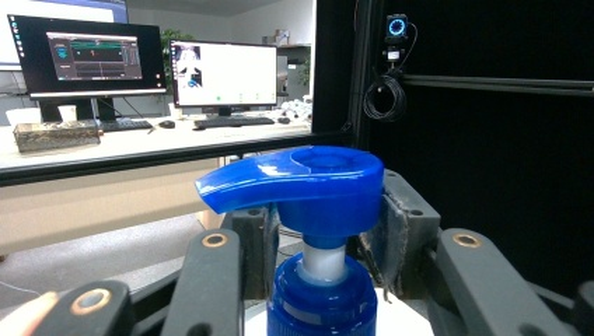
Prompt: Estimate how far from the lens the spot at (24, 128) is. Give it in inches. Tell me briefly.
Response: The distance from the camera to the spot at (24, 128) is 46.9in.

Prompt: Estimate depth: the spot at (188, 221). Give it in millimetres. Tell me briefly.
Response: The distance from the camera to the spot at (188, 221) is 2179mm.

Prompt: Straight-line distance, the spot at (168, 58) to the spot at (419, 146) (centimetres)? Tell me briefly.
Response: Straight-line distance, the spot at (168, 58) to the spot at (419, 146): 134.8cm.

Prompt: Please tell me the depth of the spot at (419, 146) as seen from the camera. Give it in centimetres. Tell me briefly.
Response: The spot at (419, 146) appears at a camera distance of 119.2cm.

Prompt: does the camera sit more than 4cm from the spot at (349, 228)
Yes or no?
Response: yes

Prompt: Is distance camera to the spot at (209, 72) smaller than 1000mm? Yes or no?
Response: no

